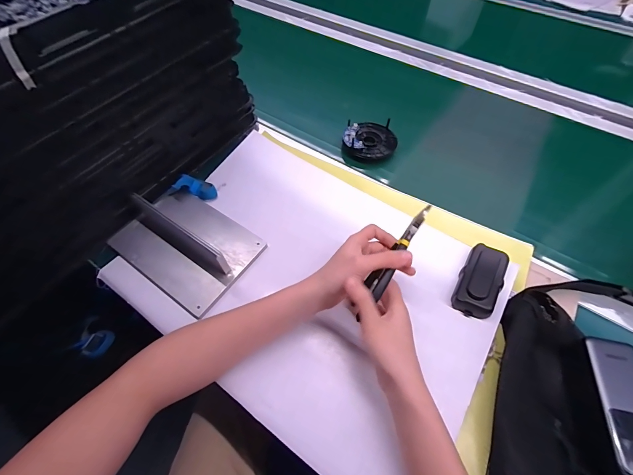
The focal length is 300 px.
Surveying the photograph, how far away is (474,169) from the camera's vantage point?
2.150ft

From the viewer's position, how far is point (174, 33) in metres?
0.392

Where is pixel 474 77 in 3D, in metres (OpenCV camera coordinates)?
(0.369, -0.375, 0.703)

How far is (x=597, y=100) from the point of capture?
66.6 cm

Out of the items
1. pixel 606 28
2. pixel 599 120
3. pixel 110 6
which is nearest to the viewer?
pixel 110 6

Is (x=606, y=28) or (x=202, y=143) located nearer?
(x=202, y=143)

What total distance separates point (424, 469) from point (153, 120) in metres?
0.518

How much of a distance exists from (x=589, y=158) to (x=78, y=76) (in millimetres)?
970

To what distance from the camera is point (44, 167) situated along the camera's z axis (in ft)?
1.121

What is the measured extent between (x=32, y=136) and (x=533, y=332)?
60.5 cm

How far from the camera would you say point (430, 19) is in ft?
3.680

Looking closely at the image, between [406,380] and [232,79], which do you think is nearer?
[406,380]

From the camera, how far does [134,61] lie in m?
0.369

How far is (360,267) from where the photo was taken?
323mm

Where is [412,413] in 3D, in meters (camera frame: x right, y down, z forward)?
(0.088, 0.161, 0.276)

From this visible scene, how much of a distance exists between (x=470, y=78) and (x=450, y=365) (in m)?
0.657

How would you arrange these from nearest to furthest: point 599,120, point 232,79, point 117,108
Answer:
point 117,108 < point 232,79 < point 599,120

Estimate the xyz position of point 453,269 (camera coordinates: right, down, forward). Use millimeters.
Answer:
(197, 46, 434)

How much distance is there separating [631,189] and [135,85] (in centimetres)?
102.0

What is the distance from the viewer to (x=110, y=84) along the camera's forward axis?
1.178ft

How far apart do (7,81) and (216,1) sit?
10.54 inches

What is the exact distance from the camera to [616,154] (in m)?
0.676

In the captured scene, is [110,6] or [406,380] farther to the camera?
[110,6]
